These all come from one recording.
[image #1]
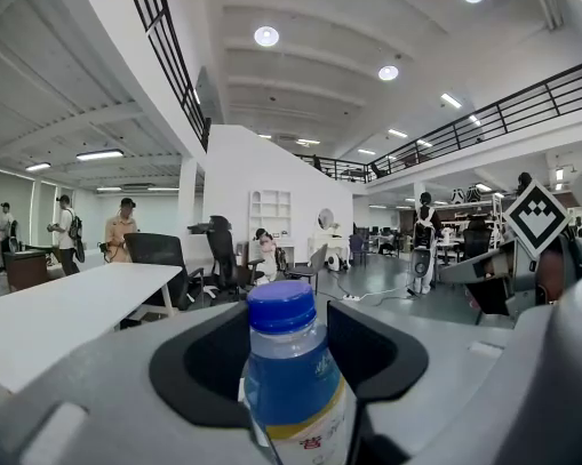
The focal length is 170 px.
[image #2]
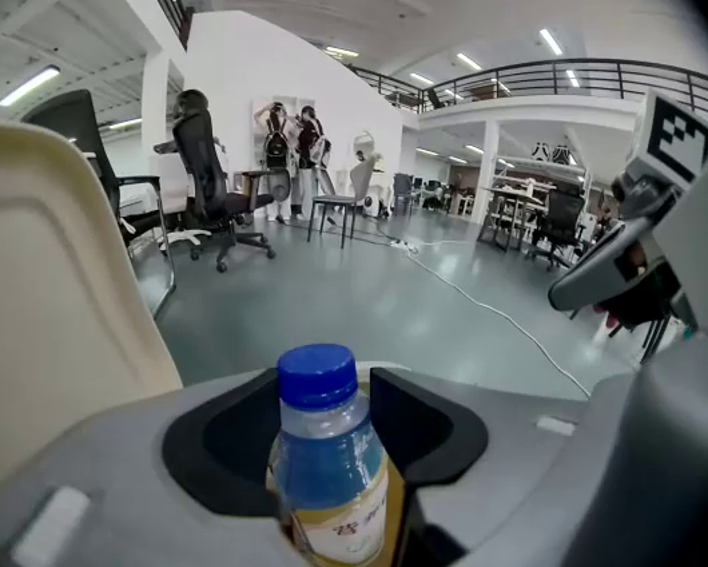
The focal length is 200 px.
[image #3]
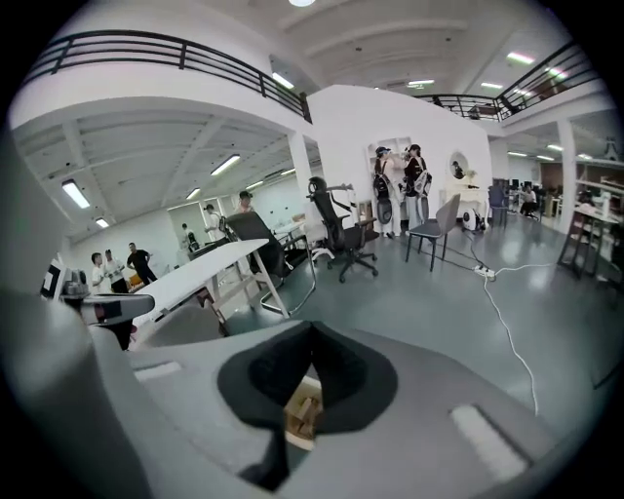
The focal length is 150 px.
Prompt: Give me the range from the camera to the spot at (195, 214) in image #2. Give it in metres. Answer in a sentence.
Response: The camera sees the spot at (195, 214) in image #2 at a depth of 1.03 m.

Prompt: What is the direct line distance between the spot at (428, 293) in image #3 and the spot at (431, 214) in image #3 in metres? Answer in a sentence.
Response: Between the spot at (428, 293) in image #3 and the spot at (431, 214) in image #3, the distance is 2.56 m.

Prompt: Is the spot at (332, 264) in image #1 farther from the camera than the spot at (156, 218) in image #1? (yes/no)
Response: No.

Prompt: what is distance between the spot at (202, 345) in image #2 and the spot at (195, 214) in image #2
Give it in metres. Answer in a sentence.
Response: A string stretched from the spot at (202, 345) in image #2 to the spot at (195, 214) in image #2 would measure 0.90 m.

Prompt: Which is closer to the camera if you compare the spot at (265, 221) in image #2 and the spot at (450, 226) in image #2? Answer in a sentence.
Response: Between the spot at (265, 221) in image #2 and the spot at (450, 226) in image #2, the one closer to the camera is the spot at (265, 221) in image #2.

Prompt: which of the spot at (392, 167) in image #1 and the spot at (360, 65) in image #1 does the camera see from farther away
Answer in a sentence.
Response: Of the spot at (392, 167) in image #1 and the spot at (360, 65) in image #1, the one sitting further away is the spot at (392, 167) in image #1.

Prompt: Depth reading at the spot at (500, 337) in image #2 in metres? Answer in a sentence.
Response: Along the camera's viewing axis, the spot at (500, 337) in image #2 is 0.94 m out.

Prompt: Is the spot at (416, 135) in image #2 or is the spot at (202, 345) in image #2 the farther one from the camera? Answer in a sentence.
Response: Between the spot at (416, 135) in image #2 and the spot at (202, 345) in image #2, the greater distance from the camera belongs to the spot at (416, 135) in image #2.

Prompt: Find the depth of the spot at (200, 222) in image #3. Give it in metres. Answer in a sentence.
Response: The estimated depth of the spot at (200, 222) in image #3 from the camera is 5.31 m.

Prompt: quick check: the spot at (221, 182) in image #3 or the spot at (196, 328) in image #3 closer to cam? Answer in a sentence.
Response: Between the spot at (221, 182) in image #3 and the spot at (196, 328) in image #3, the one that comes first in depth is the spot at (196, 328) in image #3.

